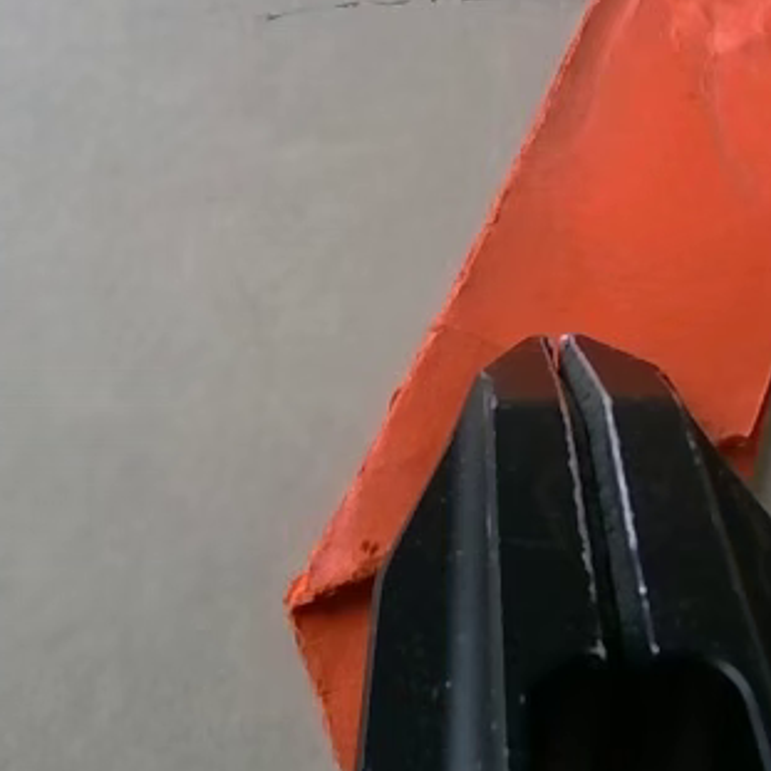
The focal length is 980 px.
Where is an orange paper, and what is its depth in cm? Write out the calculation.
Pixel: (655, 224)
Opposite edges: (477, 241), (769, 388)
Size in pixels = sqrt((769 - 477)^2 + (388 - 241)^2) = 327 px
Actual size: about 3.7 cm
Distance from the camera = focal length * actual size / size in pixels = 980 * 3.7 / 327 = 11.1 cm
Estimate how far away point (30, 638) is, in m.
0.098
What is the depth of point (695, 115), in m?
0.118
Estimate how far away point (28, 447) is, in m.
0.109
